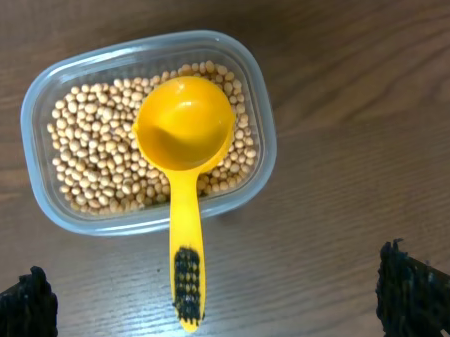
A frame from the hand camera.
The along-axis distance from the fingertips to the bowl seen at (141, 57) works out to 16 cm.
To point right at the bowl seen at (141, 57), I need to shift 4 cm to the left and 5 cm up.
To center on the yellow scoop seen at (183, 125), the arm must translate left.
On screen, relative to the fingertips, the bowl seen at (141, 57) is higher.
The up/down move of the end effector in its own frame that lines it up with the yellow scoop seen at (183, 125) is 1 cm up.
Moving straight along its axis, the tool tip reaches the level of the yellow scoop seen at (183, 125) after 14 cm.
